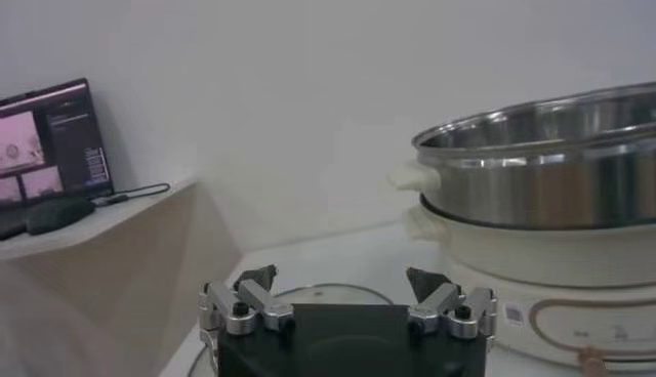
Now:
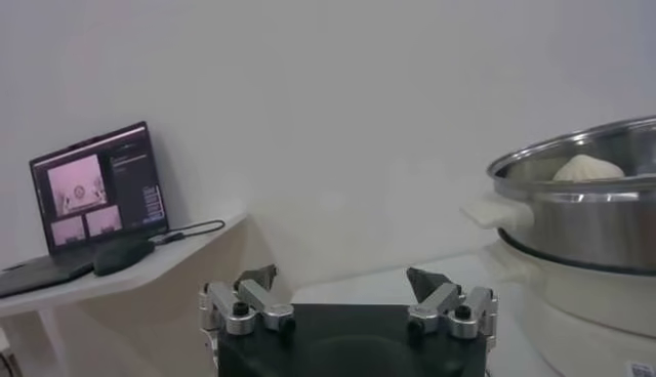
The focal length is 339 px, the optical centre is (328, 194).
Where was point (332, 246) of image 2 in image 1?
[281, 212]
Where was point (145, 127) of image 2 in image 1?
[86, 84]
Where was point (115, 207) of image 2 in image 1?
[54, 168]
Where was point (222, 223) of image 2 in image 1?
[168, 186]
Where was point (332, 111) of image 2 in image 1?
[283, 78]
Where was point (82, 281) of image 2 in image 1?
[14, 240]
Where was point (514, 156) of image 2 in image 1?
[439, 129]
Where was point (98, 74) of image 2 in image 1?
[28, 21]
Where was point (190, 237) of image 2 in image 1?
[133, 198]
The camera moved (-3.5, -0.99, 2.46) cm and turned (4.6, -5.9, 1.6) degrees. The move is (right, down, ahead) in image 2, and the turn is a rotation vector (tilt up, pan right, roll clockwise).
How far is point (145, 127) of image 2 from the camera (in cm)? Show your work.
Same point in image 1: (86, 84)
Lens distortion: small
Without the rotation = (86, 84) rotated by (-4.6, 5.9, -1.6) degrees = (137, 125)
Shift in x = 137 − 145 = -8 px, too small to triangulate
Depth by eye ≈ 81.8 cm
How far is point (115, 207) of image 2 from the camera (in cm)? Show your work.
Same point in image 1: (54, 168)
Lens distortion: small
Without the rotation = (54, 168) rotated by (-4.6, 5.9, -1.6) degrees = (108, 203)
Shift in x = 108 − 115 = -7 px, too small to triangulate
Depth by eye ≈ 84.6 cm
